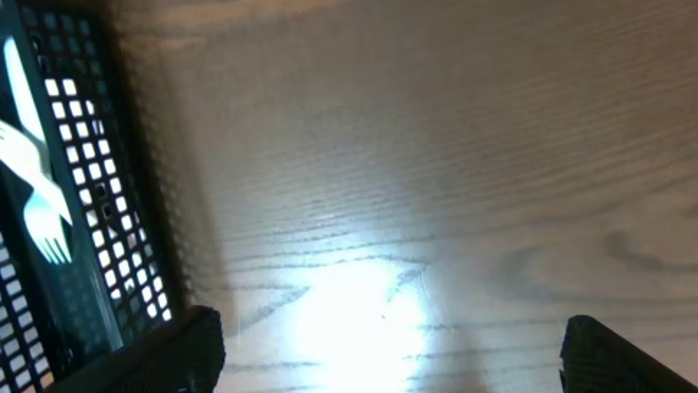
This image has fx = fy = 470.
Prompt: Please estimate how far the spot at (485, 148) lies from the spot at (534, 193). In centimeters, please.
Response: As the crow flies, the spot at (485, 148) to the spot at (534, 193) is 4.5 cm.

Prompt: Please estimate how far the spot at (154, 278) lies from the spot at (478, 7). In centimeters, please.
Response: As the crow flies, the spot at (154, 278) to the spot at (478, 7) is 27.7 cm.

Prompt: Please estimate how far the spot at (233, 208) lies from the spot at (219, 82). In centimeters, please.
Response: As the crow flies, the spot at (233, 208) to the spot at (219, 82) is 8.6 cm.

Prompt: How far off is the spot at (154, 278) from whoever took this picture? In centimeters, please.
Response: The range from the camera to the spot at (154, 278) is 33.0 cm.

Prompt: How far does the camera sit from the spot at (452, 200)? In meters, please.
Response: Seen from the camera, the spot at (452, 200) lies at a depth of 0.311 m.

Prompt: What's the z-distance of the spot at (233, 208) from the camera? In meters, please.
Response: Relative to the camera, the spot at (233, 208) sits at a depth of 0.336 m.

